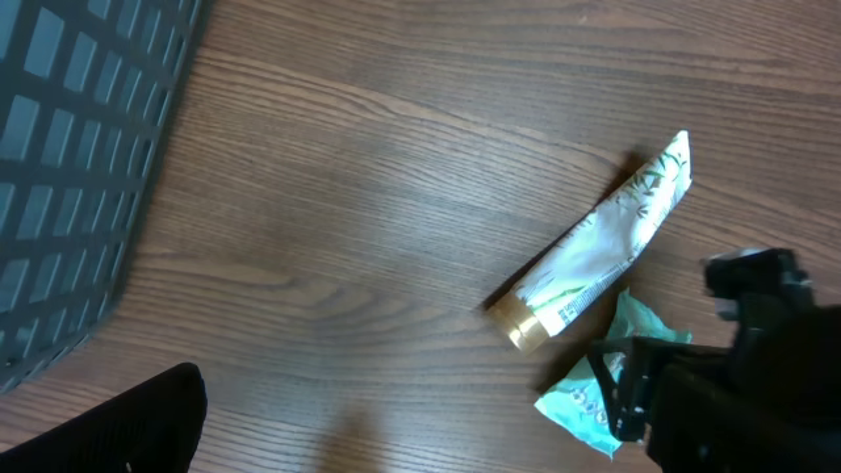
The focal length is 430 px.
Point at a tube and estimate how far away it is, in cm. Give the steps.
Location: (597, 250)
Edge pixels: (509, 336), (689, 160)
Span in pixels = √((689 - 509)² + (336 - 160)²) = 252 px
Actual span ≈ 19.7 cm
Distance = focal length · actual span / span in pixels = 430 · 19.7 / 252 = 33.6 cm
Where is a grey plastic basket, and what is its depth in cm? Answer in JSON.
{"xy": [97, 54], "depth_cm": 21.4}
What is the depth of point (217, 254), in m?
0.341
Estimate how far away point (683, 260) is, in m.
0.379
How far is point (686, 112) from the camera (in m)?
0.374
